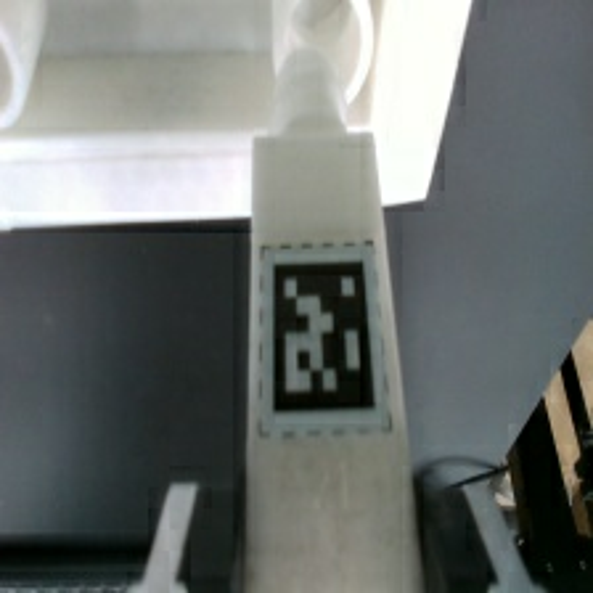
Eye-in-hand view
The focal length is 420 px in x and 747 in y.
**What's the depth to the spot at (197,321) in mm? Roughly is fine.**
259 mm

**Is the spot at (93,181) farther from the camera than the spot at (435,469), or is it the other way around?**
the spot at (435,469)

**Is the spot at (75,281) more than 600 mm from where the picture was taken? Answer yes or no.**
no

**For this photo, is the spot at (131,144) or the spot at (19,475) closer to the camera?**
the spot at (131,144)

